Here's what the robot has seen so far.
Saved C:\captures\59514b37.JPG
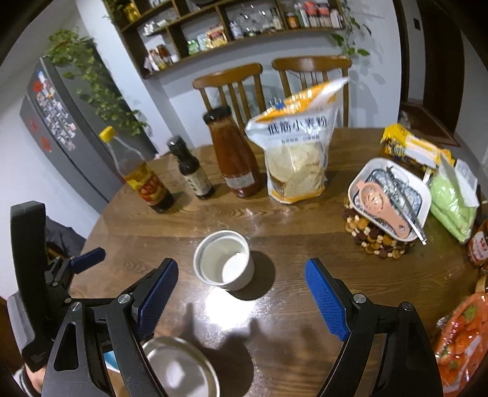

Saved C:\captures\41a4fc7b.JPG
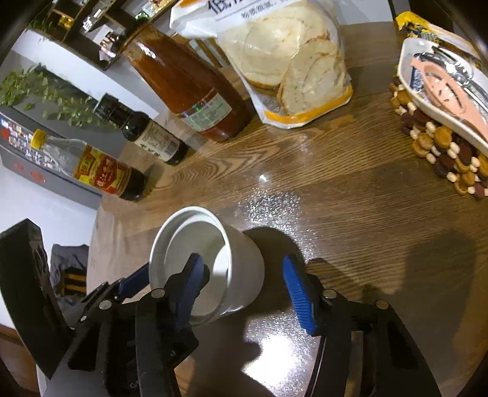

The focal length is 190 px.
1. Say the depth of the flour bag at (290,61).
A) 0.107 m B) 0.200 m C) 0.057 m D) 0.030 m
A) 0.107 m
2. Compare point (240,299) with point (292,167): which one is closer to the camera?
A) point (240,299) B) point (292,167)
A) point (240,299)
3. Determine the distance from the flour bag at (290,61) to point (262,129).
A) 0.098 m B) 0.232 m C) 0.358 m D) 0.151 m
A) 0.098 m
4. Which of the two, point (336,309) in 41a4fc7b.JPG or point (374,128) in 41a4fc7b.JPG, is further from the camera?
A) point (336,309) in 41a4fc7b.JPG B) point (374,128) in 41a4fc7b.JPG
B) point (374,128) in 41a4fc7b.JPG
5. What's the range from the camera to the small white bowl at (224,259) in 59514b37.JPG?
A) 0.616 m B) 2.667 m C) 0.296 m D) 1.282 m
C) 0.296 m
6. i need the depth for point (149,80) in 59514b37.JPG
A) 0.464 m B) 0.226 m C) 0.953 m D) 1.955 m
C) 0.953 m
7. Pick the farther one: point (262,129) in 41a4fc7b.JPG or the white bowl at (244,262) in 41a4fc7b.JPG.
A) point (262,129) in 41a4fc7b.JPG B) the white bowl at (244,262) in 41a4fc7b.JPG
A) point (262,129) in 41a4fc7b.JPG
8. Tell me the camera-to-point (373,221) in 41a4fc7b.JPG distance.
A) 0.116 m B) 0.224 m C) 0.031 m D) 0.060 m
A) 0.116 m
